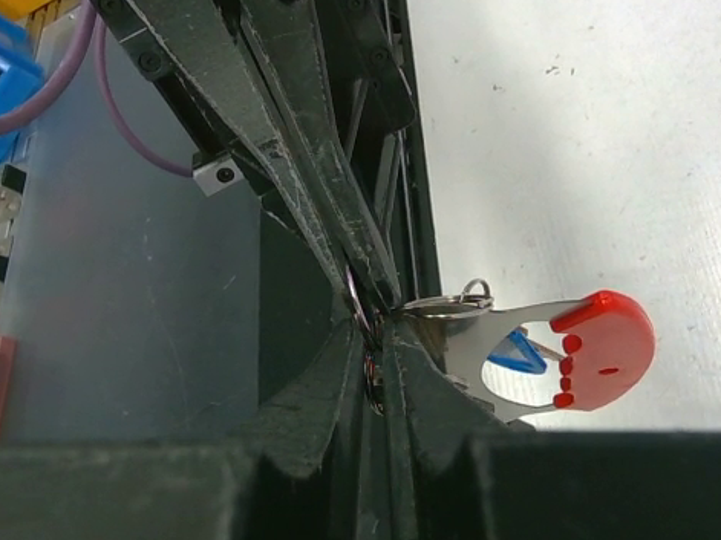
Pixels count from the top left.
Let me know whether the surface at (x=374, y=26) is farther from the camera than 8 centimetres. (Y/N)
Y
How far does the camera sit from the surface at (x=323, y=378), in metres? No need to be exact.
0.10 metres
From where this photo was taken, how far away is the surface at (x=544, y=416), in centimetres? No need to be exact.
36 centimetres
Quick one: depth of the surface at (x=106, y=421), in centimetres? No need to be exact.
55 centimetres
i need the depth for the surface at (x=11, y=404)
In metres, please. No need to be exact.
0.62 metres
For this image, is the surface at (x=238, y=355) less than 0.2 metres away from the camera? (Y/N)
N
